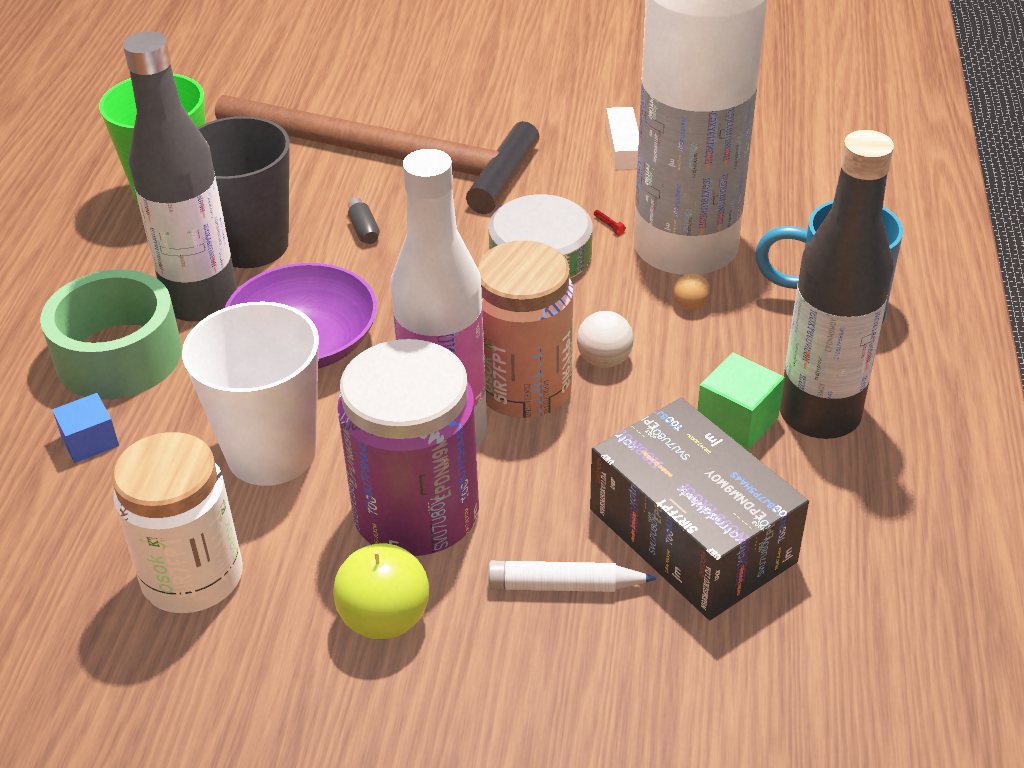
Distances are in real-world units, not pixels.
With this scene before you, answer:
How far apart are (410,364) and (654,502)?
0.18m

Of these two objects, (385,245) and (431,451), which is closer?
(431,451)

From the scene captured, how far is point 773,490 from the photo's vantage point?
2.935 ft

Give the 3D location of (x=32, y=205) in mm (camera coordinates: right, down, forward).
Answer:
(-421, -157, 1240)

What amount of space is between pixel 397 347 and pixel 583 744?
27.3cm

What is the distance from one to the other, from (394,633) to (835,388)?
0.35m

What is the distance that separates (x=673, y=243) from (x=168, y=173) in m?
0.40

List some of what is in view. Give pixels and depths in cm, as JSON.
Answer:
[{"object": "cup", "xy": [267, 415], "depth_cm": 93.1}, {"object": "hammer", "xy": [401, 143], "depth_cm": 126.1}]

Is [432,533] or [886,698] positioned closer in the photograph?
[886,698]

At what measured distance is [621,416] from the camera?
3.392ft

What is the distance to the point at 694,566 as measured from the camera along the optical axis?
0.88 meters

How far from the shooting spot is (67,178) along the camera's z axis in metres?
1.27

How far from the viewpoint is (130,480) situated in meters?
0.85

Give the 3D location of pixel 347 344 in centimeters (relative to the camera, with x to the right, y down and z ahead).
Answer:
(-12.2, -2.9, 104.7)

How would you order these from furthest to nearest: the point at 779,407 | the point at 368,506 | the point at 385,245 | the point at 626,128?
the point at 626,128
the point at 385,245
the point at 779,407
the point at 368,506

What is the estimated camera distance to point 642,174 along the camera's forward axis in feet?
3.67

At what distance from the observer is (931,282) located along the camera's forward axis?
1139 mm

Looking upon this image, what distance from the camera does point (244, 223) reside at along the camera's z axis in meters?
1.13
